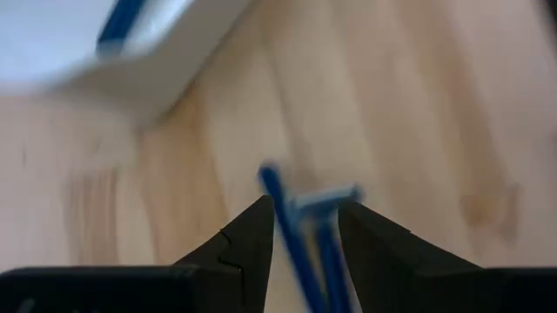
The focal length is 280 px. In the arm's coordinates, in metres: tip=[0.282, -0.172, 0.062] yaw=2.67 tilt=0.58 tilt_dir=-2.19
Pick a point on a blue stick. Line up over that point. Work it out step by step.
Blue stick: pixel (291, 239)
Spot straight below the gripper: (292, 212)
Gap right in the picture: about 0.000 m
Gap up in the picture: about -0.013 m
Picture right, in the arm's axes = (cos(yaw), sin(yaw)) = (cos(2.67), sin(2.67)) = (-0.891, 0.454)
Picture up, in the arm's axes = (-sin(yaw), cos(yaw)) = (-0.454, -0.891)
Move = gap right * picture right + gap up * picture up = 0.000 * (-0.891, 0.454) + (-0.013) * (-0.454, -0.891) = (0.006, 0.012) m
Target = tip + move = (0.282, -0.172) + (0.006, 0.012) = (0.288, -0.160) m
Length of the move = sqrt(0.006^2 + 0.012^2) = 0.013 m
Already lined up (within 0.02 m)? 0.013 < 0.02, so yes
